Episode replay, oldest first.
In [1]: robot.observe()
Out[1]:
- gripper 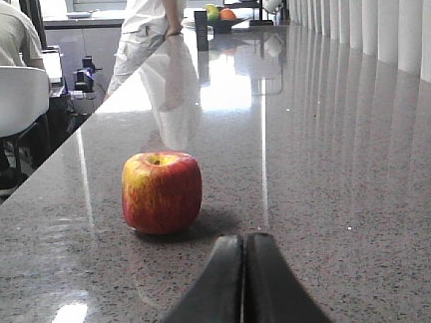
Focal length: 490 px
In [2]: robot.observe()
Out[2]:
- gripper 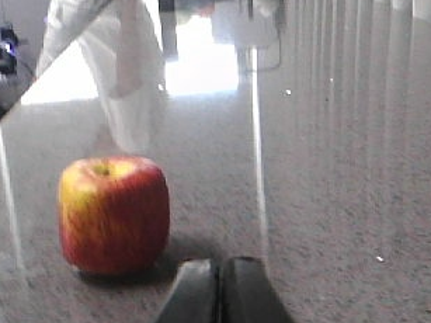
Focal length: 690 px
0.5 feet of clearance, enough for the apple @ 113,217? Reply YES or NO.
YES
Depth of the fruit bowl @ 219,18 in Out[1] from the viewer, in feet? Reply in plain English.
Approximately 7.8 feet.
